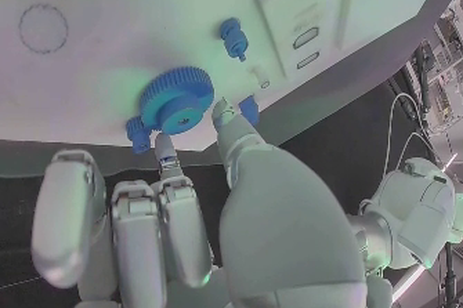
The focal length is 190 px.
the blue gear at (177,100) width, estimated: 5.7 cm
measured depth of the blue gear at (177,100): 12.9 cm
